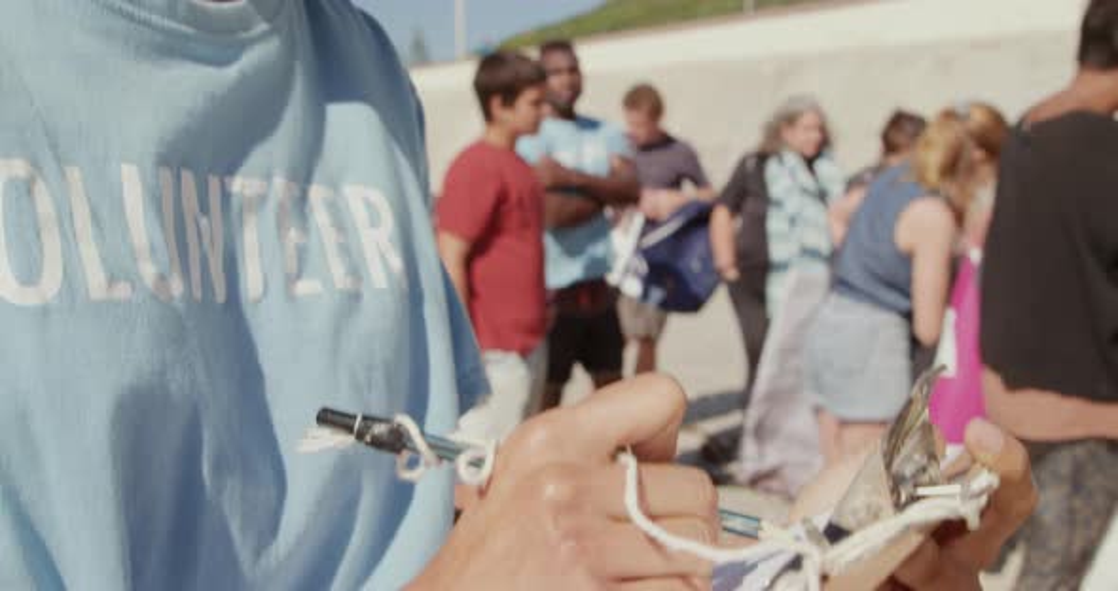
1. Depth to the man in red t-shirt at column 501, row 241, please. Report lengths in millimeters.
4698 mm.
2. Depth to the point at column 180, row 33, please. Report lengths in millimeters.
2418 mm.
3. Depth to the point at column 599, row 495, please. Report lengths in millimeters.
2237 mm.
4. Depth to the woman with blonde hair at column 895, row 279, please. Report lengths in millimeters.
4748 mm.
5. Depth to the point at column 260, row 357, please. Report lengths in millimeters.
2458 mm.
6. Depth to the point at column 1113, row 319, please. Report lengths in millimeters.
3695 mm.
